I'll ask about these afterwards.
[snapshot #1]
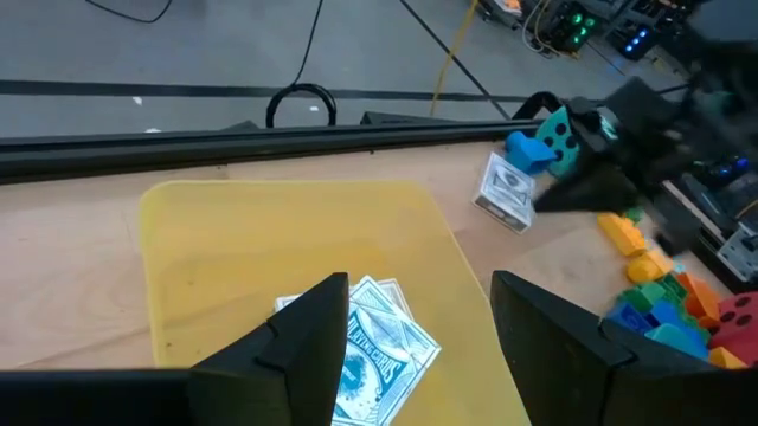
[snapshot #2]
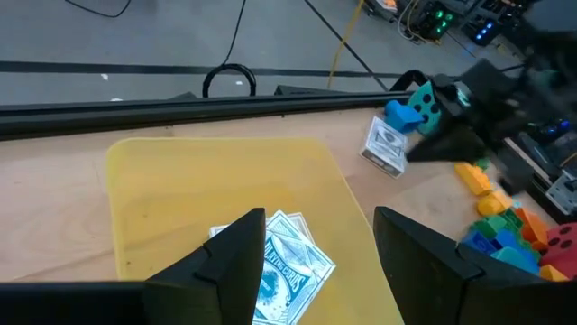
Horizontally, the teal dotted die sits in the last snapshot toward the right.
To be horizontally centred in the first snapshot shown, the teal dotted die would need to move left.
